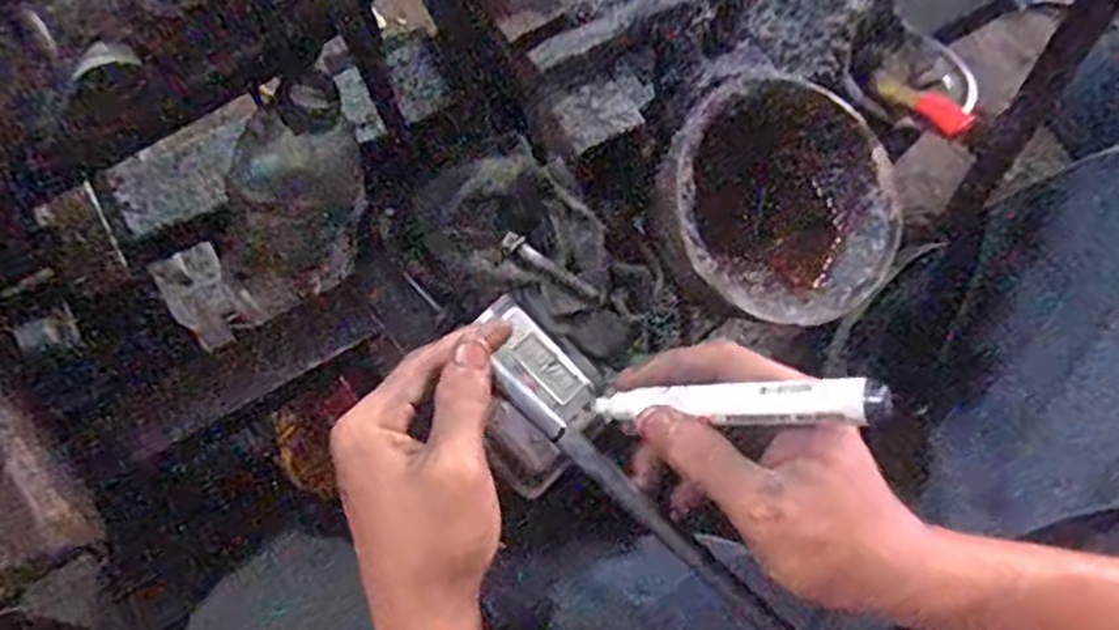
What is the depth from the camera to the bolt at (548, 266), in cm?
40.6
